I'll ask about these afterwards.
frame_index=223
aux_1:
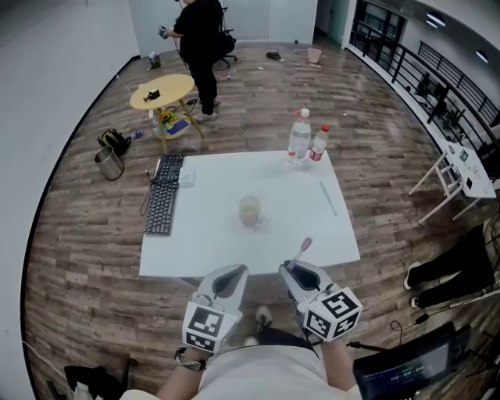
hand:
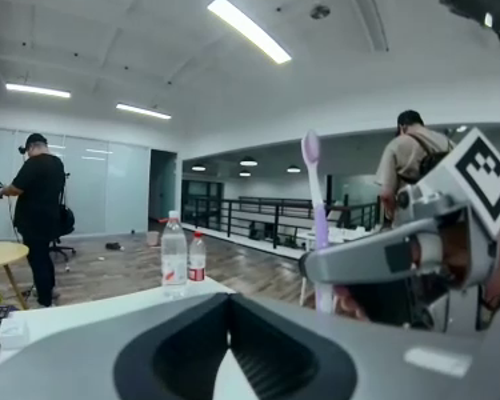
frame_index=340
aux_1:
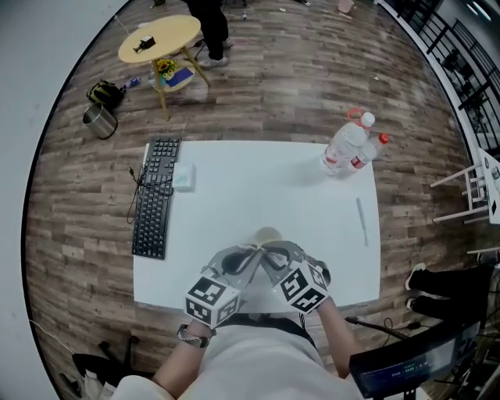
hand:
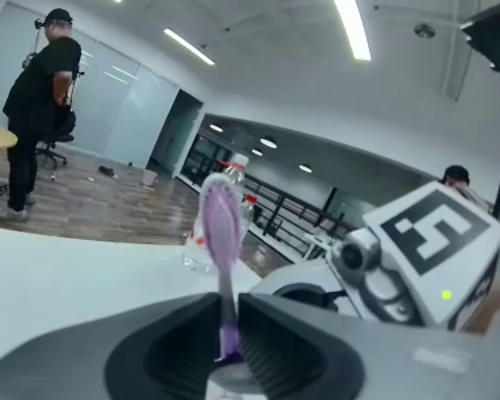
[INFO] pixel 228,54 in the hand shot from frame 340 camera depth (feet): 14.4
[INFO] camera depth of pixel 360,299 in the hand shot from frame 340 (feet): 0.4
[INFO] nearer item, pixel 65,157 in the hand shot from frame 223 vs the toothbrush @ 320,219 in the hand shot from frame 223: toothbrush @ 320,219 in the hand shot from frame 223
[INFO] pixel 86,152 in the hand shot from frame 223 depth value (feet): 12.0
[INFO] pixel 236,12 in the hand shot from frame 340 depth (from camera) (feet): 9.6
